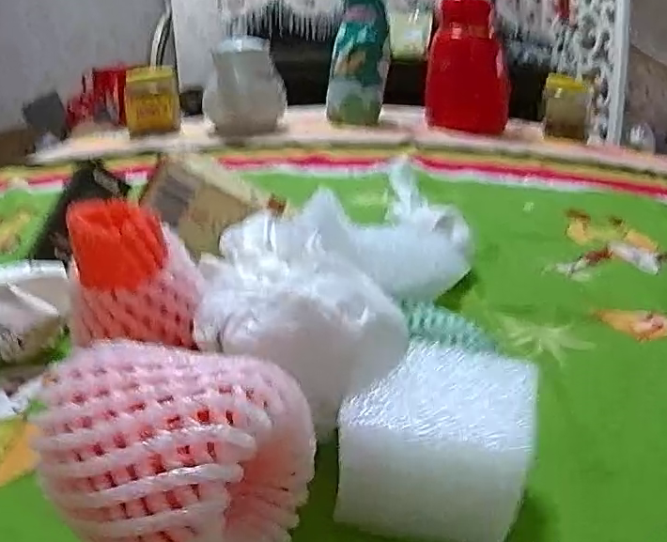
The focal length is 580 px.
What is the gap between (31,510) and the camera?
189 millimetres

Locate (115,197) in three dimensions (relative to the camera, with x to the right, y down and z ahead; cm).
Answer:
(-14.7, -5.5, 37.7)

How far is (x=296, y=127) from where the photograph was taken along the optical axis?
2.979ft

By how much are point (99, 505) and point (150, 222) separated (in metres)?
0.127

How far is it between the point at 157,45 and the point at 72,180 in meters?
2.625

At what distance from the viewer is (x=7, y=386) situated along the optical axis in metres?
0.269

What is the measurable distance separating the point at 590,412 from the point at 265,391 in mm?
189

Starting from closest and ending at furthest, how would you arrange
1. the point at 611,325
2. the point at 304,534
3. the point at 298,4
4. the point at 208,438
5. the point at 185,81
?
the point at 208,438
the point at 304,534
the point at 611,325
the point at 298,4
the point at 185,81

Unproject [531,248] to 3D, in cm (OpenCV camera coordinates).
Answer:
(16.3, -2.4, 46.0)

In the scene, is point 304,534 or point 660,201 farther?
point 660,201

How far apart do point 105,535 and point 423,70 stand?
246.7cm

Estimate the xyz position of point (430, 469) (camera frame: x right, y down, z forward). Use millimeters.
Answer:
(32, 61, 173)

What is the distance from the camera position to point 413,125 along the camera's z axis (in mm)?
929

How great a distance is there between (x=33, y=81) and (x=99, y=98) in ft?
4.088

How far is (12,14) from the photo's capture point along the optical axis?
3.350 metres

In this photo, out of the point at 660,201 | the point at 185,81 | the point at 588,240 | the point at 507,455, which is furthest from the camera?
the point at 185,81

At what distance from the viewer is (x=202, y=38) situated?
8.692ft

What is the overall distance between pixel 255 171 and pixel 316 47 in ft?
6.469

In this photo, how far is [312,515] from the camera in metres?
0.199

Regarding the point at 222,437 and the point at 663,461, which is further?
the point at 663,461

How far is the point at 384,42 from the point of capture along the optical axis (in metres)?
0.870

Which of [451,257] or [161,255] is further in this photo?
[451,257]

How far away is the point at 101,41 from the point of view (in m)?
3.543
